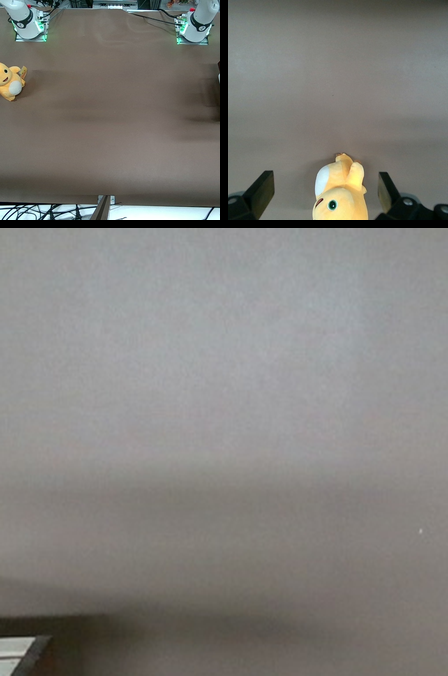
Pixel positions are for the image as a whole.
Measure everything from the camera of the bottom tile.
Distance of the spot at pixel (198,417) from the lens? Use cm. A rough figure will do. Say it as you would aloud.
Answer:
forty-nine centimetres
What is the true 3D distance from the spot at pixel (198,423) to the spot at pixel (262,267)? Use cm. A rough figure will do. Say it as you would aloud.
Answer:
eleven centimetres
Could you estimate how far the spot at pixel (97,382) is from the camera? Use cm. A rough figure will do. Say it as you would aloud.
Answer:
forty-nine centimetres
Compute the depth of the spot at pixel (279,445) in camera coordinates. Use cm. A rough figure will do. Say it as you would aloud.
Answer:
fifty centimetres
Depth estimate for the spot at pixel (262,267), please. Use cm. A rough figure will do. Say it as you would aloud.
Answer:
forty-eight centimetres
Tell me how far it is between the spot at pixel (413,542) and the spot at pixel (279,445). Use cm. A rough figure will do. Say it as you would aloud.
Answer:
twelve centimetres
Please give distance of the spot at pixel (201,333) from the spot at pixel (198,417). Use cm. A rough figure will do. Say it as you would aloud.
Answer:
six centimetres
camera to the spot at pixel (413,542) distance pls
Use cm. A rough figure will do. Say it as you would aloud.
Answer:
fifty centimetres
